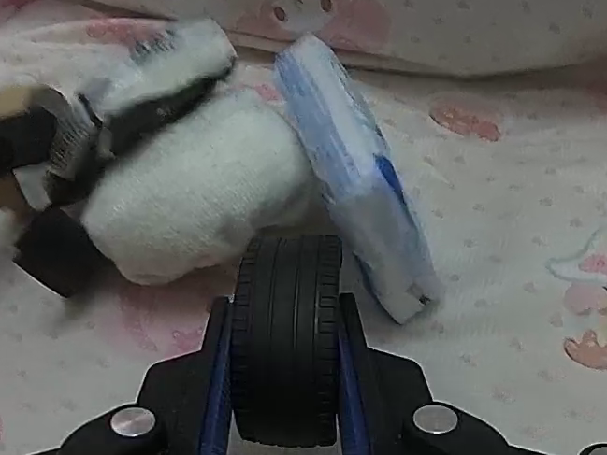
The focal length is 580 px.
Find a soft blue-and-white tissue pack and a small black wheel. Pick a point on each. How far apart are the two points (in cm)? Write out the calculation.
Soft blue-and-white tissue pack: at (339, 133), depth ≈ 13.4 cm
Small black wheel: at (281, 360), depth ≈ 10.3 cm
Gap across the image ≈ 4.6 cm
Depth gap = 13.4 − 10.3 = 3.1 cm
Distance = √(gap across the image² + depth gap²) = √(4.6² + 3.1²) = 5.5 cm
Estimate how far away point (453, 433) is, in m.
0.073
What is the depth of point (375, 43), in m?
0.221
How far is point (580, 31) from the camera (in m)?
0.178
